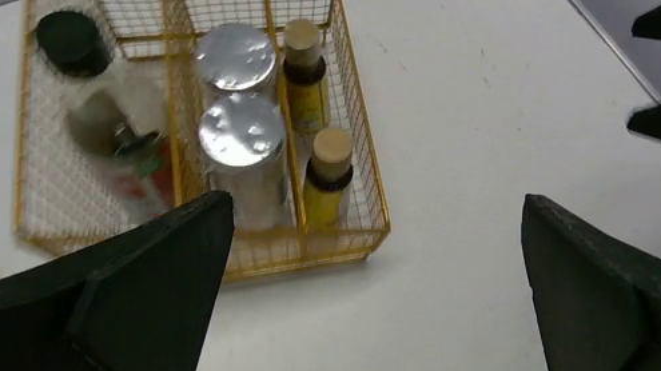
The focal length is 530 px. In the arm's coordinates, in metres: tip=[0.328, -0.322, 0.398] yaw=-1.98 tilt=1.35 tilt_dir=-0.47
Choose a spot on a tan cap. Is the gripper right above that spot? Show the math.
Tan cap: pixel (333, 146)
Where the gripper would land: (296, 339)
Gap right in the image ≈ 0.005 m
Gap up in the image ≈ 0.108 m
Image right, in the arm's axes = (cos(yaw), sin(yaw)) = (cos(-1.98), sin(-1.98)) = (-0.398, -0.917)
Image up, in the arm's axes = (-sin(yaw), cos(yaw)) = (0.917, -0.398)
Move = gap right · image right + gap up · image up = 0.005 · (-0.398, -0.917) + 0.108 · (0.917, -0.398) = (0.097, -0.048) m
Target = tip + move = (0.328, -0.322) + (0.097, -0.048) = (0.425, -0.370) m
Distance to move = √(0.097² + (-0.048)²) = 0.108 m
Lined up (within 0.02 m)? 0.108 ≥ 0.02, so no
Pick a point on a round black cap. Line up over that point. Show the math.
Round black cap: pixel (70, 38)
Where the gripper would land: (296, 339)
Gap right in the image ≈ -0.136 m
Gap up in the image ≈ 0.107 m
Image right, in the arm's axes = (cos(yaw), sin(yaw)) = (cos(-1.98), sin(-1.98)) = (-0.398, -0.917)
Image up, in the arm's axes = (-sin(yaw), cos(yaw)) = (0.917, -0.398)
Move = gap right · image right + gap up · image up = -0.136 · (-0.398, -0.917) + 0.107 · (0.917, -0.398) = (0.152, 0.082) m
Target = tip + move = (0.328, -0.322) + (0.152, 0.082) = (0.480, -0.240) m
Distance to move = √(0.152² + 0.082²) = 0.173 m
Already lined up (within 0.02 m)? 0.173 ≥ 0.02, so no
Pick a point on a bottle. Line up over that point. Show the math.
Bottle: pixel (303, 66)
Where the gripper would land: (296, 339)
Gap right in the image ≈ -0.019 m
Gap up in the image ≈ 0.188 m
Image right, in the arm's axes = (cos(yaw), sin(yaw)) = (cos(-1.98), sin(-1.98)) = (-0.398, -0.917)
Image up, in the arm's axes = (-sin(yaw), cos(yaw)) = (0.917, -0.398)
Move = gap right · image right + gap up · image up = -0.019 · (-0.398, -0.917) + 0.188 · (0.917, -0.398) = (0.180, -0.057) m
Target = tip + move = (0.328, -0.322) + (0.180, -0.057) = (0.508, -0.379) m
Distance to move = √(0.180² + (-0.057)²) = 0.189 m
Already lined up (within 0.02 m)? 0.189 ≥ 0.02, so no
